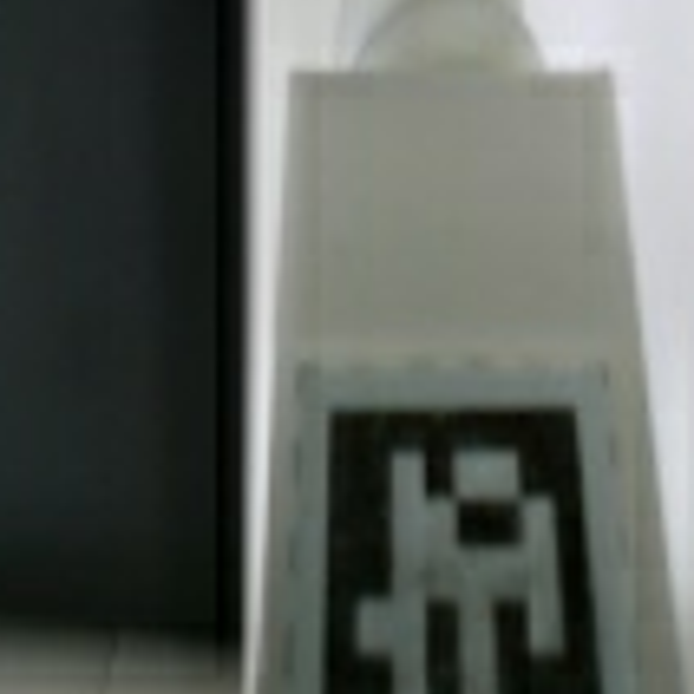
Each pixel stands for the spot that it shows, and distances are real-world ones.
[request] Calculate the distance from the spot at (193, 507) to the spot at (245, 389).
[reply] roughly 0.023 meters
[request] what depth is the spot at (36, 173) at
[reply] Roughly 0.214 meters.
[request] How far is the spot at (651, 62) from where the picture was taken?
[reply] 0.199 meters.
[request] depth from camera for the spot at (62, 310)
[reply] The spot at (62, 310) sits about 0.225 meters away.
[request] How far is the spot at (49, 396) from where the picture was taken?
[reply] It's roughly 0.232 meters from the lens.
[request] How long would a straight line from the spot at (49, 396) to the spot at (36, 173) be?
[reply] Roughly 0.032 meters in a straight line.
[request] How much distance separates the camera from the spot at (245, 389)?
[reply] The camera is 0.228 meters from the spot at (245, 389).
